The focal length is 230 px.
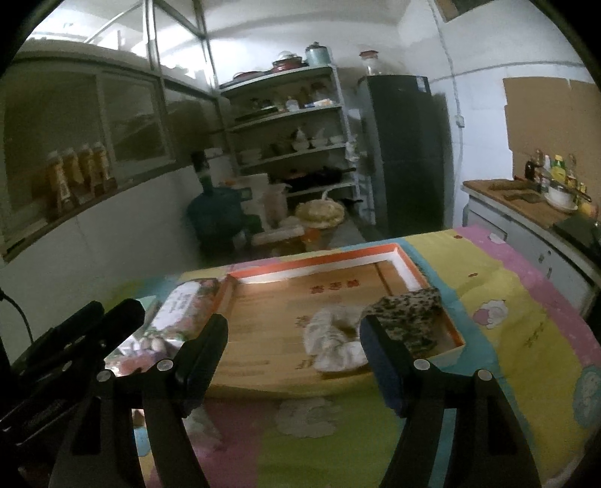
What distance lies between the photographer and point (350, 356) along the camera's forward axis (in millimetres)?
207

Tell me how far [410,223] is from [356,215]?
512mm

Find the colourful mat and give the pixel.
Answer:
[507,270]

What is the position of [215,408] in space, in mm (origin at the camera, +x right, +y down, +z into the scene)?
(-88, 168, 203)

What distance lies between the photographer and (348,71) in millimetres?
1667

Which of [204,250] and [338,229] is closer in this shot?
[204,250]

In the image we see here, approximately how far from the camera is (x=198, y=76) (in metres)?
1.528

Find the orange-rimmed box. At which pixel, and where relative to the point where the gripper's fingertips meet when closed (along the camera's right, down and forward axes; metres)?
(319, 259), offset (0.038, -0.031, 0.257)

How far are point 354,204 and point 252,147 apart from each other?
3.583ft

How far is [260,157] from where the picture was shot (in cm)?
188.6

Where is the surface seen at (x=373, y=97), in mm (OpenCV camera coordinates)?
(589, -1204, 1374)

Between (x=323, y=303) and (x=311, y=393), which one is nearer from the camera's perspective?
(x=311, y=393)

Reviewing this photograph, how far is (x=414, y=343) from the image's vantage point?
187mm

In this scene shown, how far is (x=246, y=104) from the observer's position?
72.61 inches

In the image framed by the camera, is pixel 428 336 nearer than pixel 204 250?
Yes

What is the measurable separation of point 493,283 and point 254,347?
36.0 cm

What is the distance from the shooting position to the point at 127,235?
61.4cm

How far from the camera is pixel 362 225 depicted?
2262 millimetres

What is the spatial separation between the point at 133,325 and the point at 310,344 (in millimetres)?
183
